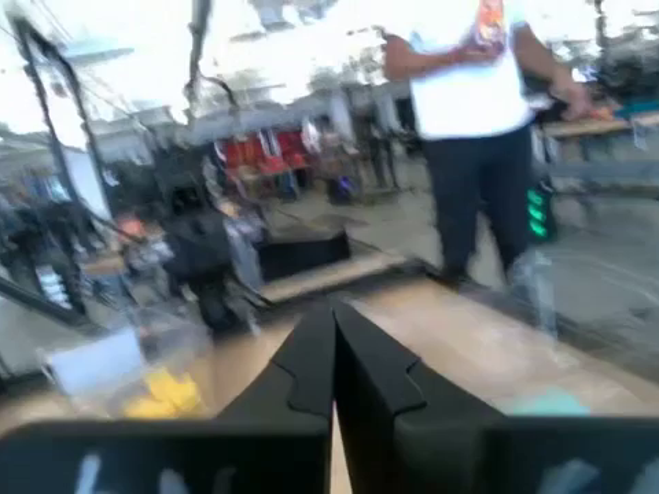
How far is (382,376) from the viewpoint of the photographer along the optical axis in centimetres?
6.8

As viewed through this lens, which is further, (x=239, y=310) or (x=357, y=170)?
(x=357, y=170)

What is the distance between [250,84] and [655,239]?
4.227 m

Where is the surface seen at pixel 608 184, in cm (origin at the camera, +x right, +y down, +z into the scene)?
(204.1, -46.1, 339.9)

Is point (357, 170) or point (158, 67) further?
point (357, 170)

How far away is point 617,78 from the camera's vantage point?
3.496m

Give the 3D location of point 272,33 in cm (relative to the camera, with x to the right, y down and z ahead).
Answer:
(-68.0, -251.5, 511.3)

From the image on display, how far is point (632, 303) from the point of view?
7.547ft

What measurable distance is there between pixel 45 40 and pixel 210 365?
7.861 feet

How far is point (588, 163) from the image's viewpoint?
3.449 metres

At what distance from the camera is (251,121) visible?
535.2 cm

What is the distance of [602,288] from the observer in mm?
2536

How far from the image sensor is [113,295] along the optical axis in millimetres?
1868

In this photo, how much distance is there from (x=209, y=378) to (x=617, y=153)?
3714 millimetres

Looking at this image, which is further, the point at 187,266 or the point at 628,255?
the point at 628,255

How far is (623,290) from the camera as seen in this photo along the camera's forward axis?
2.468m

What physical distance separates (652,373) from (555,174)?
11.631 feet
